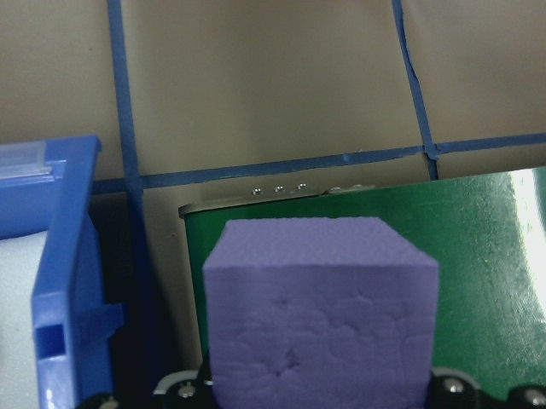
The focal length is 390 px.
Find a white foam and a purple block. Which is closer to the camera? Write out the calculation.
White foam: at (21, 251), depth ≈ 22.5 cm
Purple block: at (321, 304), depth ≈ 10.5 cm
Depths: 10.5 < 22.5
Closer: purple block
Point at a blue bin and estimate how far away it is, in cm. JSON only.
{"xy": [44, 193], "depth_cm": 21.1}
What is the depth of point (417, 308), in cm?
10.4
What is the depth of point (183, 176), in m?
0.286
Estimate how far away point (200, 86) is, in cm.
30.3
